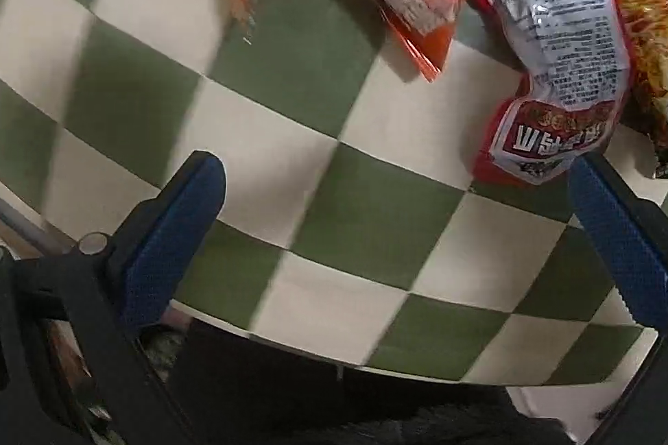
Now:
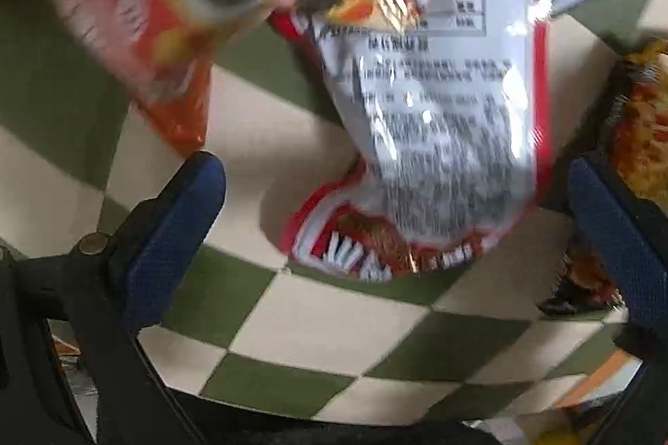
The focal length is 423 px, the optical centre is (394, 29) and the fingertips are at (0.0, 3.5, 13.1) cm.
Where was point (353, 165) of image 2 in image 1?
[517, 88]
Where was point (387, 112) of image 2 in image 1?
[547, 34]
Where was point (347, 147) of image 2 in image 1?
[513, 77]
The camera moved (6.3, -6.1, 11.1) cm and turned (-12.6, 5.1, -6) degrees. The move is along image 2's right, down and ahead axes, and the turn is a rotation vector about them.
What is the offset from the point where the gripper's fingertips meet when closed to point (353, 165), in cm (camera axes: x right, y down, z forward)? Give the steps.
In image 1: (517, 88)
Lens distortion: small
Corrected for the turn = (517, 88) rotated by (12.6, -5.1, 6) degrees = (474, 5)
Disparity in y = 5 − 165 = -160 px
Pixels from centre = 5 − 29 = -24 px
Depth = (focal length × move down − pixels from centre × move ahead) / disparity = (423 × (-6.1) − (-24) × 11.1) / (-160) = (-2580.3 − (-266.4)) / (-160) = -2313.9 / (-160) = 14.5 cm
Right of the camera ≈ -1.4 cm
Down from the camera ≈ 4.8 cm
From the fingertips = (right, down, depth) − fingertips = (-1.4, 4.8, 14.5) − (0.0, 3.5, 13.1) = (-1.4, 1.3, 1.4) cm
Would the fingertips close on that exact spot? maybe
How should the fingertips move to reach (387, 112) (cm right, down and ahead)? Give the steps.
In image 1: (547, 34)
Lens distortion: small
Corrected for the turn = (547, 34) rotated by (12.6, -5.1, 6) degrees = (511, -45)
Disparity in y = -45 − 112 = -157 px
Pixels from centre = -45 − 29 = -74 px
Depth = (focal length × move down − pixels from centre × move ahead) / disparity = (423 × (-6.1) − (-74) × 11.1) / (-157) = (-2580.3 − (-821.4)) / (-157) = -1758.9 / (-157) = 11.2 cm
Right of the camera = (x − centre x) × depth / focal length = (387 − 394) × 11.2 / 423 = -0.2 cm
Down from the camera = (y − centre y) × depth / focal length = (112 − 29) × 11.2 / 423 = 2.2 cm
From the fingertips = (right, down, depth) − fingertips = (-0.2, 2.2, 11.2) − (0.0, 3.5, 13.1) = (-0.2, -1.3, -1.9) cm
Would the fingertips close on that exact spot? maybe
